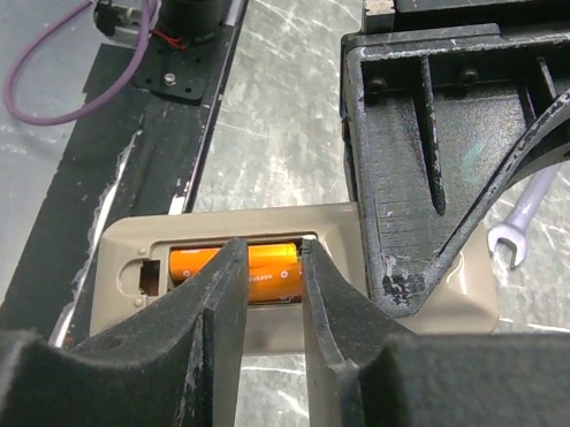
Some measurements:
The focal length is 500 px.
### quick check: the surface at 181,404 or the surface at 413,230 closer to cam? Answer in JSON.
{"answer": "surface at 181,404"}

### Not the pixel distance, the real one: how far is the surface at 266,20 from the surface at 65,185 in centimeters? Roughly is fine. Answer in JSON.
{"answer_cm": 30}

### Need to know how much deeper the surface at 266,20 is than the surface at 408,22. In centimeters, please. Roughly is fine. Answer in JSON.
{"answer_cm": 41}

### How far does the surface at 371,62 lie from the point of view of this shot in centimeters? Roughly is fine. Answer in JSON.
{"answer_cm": 15}

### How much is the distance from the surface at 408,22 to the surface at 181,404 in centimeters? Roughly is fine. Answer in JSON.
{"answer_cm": 14}

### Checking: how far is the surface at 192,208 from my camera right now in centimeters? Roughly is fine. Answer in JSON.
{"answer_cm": 46}

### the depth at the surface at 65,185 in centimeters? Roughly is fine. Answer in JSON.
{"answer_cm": 44}

